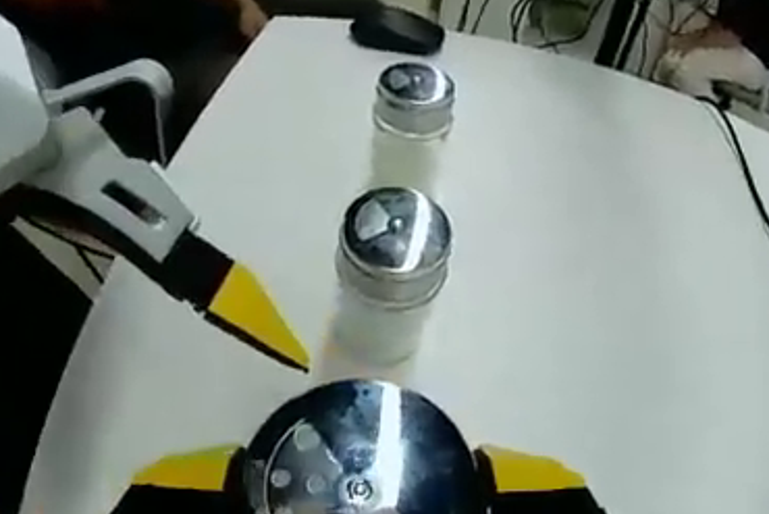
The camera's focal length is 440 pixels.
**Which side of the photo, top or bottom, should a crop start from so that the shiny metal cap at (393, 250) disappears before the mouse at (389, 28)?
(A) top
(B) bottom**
(B) bottom

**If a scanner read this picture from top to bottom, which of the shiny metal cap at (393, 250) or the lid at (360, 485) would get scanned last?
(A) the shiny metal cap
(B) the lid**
(B) the lid

